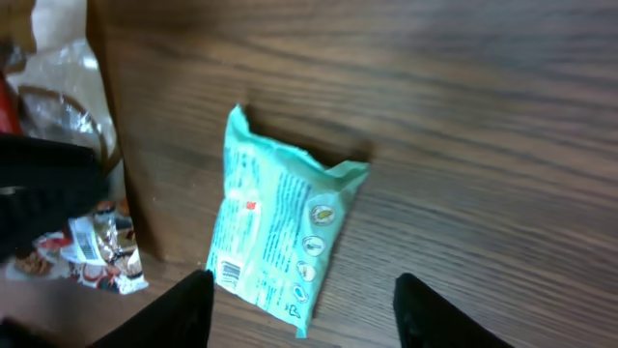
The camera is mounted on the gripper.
Of the spot at pixel (602, 249) and the small barcode block at (229, 273), the lower depth value goes to the spot at pixel (602, 249).
The estimated depth of the spot at pixel (178, 155) from the camera is 8.4 inches.
The spot at pixel (395, 126) appears at a camera distance of 6.0 inches.
From the spot at pixel (501, 277) to the small barcode block at (229, 273) it is 6.0 inches.
From the viewpoint of this photo, the spot at pixel (553, 180) is 5.3 inches away.
The real-world distance between the spot at pixel (602, 249) and the spot at pixel (395, 126) is approximately 4.1 inches.
Along the camera's viewing axis, the spot at pixel (514, 36) is 5.0 inches out.
From where the picture was taken, the spot at pixel (495, 109) is about 5.3 inches away.
